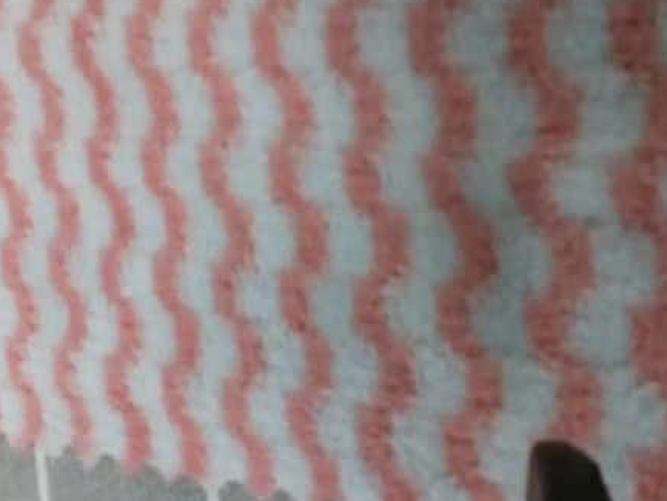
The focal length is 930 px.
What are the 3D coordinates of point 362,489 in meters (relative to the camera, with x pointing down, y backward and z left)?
(0.041, -0.158, -0.005)

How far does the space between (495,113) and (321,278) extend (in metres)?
0.040

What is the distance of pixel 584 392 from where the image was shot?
13.7 centimetres

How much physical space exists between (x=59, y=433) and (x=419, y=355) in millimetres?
88

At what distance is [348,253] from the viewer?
6.11 inches

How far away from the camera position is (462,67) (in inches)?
5.60

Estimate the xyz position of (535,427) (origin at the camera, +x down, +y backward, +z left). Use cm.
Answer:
(2.7, -14.2, -3.1)

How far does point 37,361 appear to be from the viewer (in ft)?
0.648

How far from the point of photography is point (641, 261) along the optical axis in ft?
0.433

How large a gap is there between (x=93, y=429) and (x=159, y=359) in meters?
0.025

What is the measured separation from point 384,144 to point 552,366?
43 mm

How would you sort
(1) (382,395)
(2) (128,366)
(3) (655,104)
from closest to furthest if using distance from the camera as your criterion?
(3) (655,104) → (1) (382,395) → (2) (128,366)

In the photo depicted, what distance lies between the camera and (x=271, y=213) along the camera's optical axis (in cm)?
16.2

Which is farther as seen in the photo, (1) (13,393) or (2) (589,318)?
(1) (13,393)

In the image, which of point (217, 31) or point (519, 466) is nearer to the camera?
point (519, 466)

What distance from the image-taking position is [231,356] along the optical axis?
170 millimetres

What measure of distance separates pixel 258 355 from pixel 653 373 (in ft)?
0.225

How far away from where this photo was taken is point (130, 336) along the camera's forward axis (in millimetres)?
183

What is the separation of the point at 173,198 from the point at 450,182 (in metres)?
0.055

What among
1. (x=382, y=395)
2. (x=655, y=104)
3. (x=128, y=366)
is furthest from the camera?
(x=128, y=366)

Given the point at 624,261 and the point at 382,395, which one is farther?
the point at 382,395

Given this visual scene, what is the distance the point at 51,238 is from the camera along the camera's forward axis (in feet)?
0.627

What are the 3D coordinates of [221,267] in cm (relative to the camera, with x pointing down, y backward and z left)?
(0.3, -16.9, 2.0)
